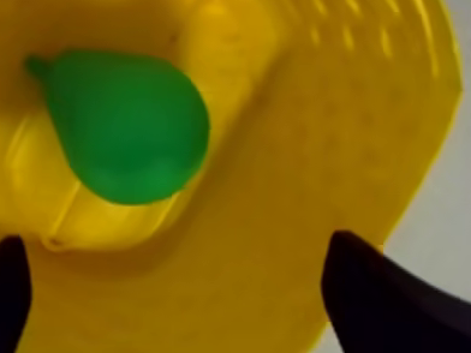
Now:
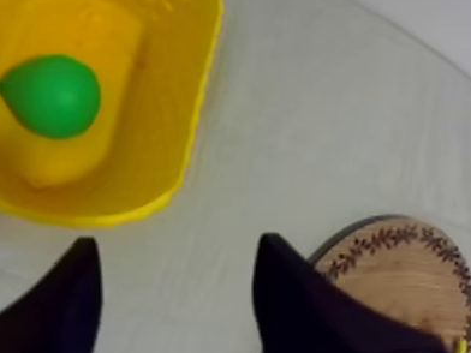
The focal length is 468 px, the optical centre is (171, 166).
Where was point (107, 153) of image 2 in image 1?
[172, 225]
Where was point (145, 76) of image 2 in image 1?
[267, 125]
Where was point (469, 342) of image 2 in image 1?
out of view
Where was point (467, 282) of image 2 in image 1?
out of view
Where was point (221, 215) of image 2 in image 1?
hidden
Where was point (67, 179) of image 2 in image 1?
[102, 248]
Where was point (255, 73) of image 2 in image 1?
hidden
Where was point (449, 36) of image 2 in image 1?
out of view
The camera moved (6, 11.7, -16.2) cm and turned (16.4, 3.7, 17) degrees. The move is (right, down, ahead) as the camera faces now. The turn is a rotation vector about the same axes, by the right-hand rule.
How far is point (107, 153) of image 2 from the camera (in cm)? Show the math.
Same point in image 1: (172, 225)
Lens distortion: small
Without the rotation = (172, 225) rotated by (-16.4, -3.7, -17) degrees = (180, 370)
Shift in y = 370 - 153 = 217 px
Pixels from centre = 370 - 166 = 204 px
Depth = (focal length · move down - pixels from centre · move ahead) / shift = (468 · 11.7 - 204 · (-16.2)) / 217 = (5475.6 - (-3304.8)) / 217 = 8780.4 / 217 = 40.5 cm
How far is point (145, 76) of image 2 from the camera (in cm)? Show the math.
Same point in image 1: (267, 125)
Lens distortion: small
Without the rotation = (267, 125) rotated by (-16.4, -3.7, -17) degrees = (241, 236)
Shift in y = 236 - 76 = 160 px
Pixels from centre = 236 - 166 = 70 px
Depth = (focal length · move down - pixels from centre · move ahead) / shift = (468 · 11.7 - 70 · (-16.2)) / 160 = (5475.6 - (-1134)) / 160 = 6609.6 / 160 = 41.3 cm
